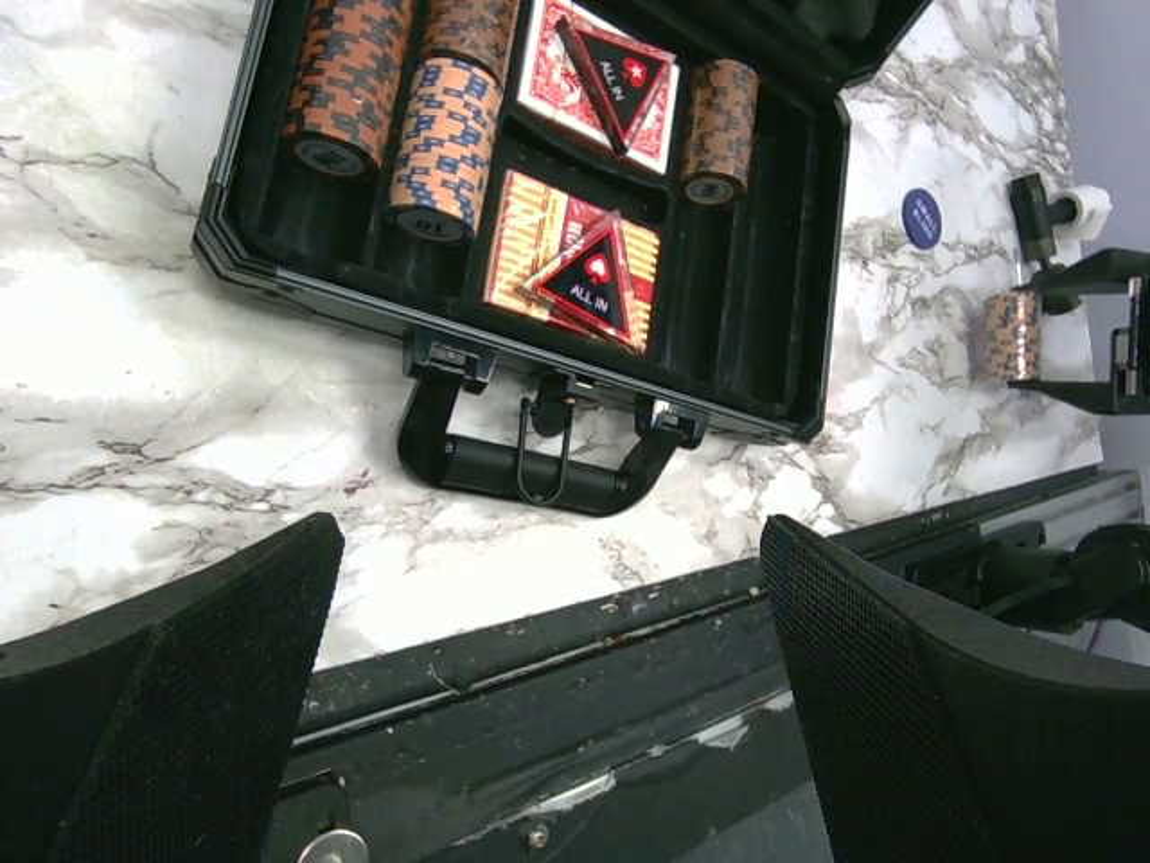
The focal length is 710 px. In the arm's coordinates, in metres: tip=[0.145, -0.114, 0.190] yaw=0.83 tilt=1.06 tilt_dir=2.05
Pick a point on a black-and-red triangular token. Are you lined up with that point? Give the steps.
Black-and-red triangular token: at (620, 72)
Going straight down, the gripper lands at: (339, 515)
Offset right in the picture ≈ 0.123 m
Offset up in the picture ≈ 0.223 m
Picture right, in the arm's axes = (cos(yaw), sin(yaw)) = (cos(0.83), sin(0.83)) = (0.675, 0.738)
Picture up, in the arm's axes = (-sin(yaw), cos(yaw)) = (-0.738, 0.675)
Move = offset right × picture right + offset up × picture up = 0.123 × (0.675, 0.738) + 0.223 × (-0.738, 0.675) = (-0.082, 0.241) m
New position = tip + move = (0.145, -0.114) + (-0.082, 0.241) = (0.063, 0.127) m
Distance to move = √((-0.082)² + 0.241²) = 0.255 m
Lined up (within 0.02 m)? 0.255 ≥ 0.02, so no
